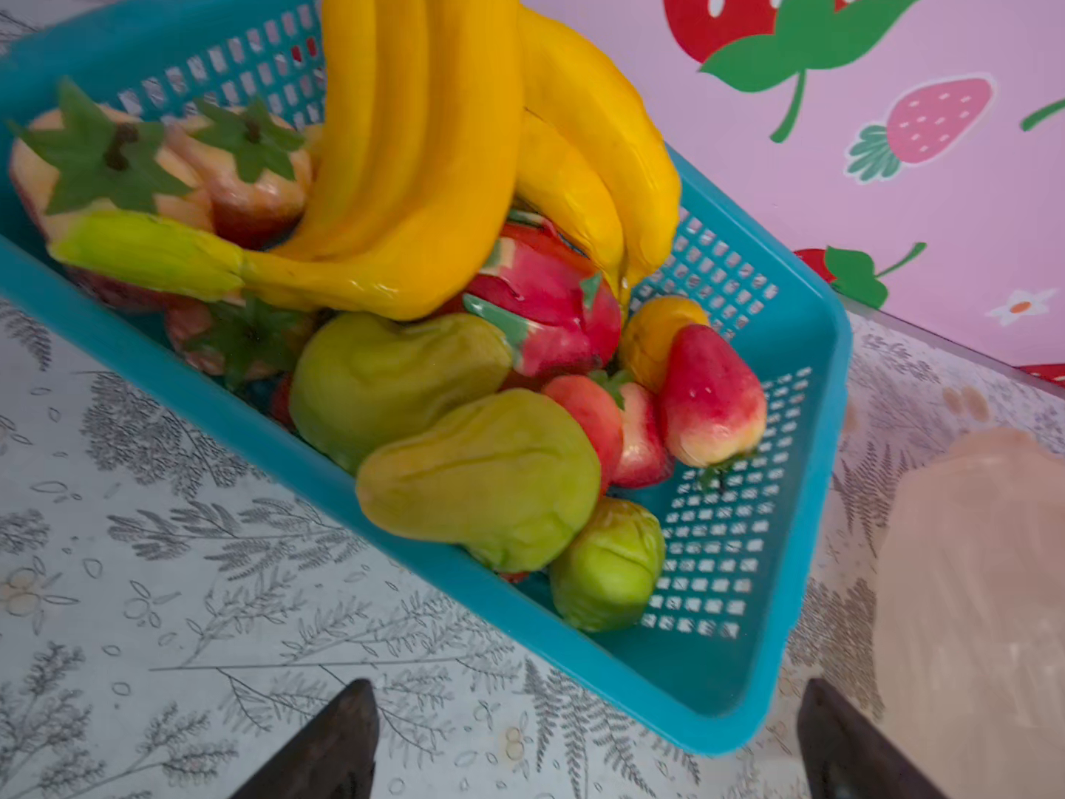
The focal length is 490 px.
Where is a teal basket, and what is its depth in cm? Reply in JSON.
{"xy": [220, 35], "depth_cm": 21.9}
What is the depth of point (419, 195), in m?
0.20
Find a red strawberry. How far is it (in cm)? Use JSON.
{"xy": [712, 395], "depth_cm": 26.2}
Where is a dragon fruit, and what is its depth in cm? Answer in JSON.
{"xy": [540, 290], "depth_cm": 23.9}
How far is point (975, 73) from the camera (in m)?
0.35
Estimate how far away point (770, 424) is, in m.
0.30
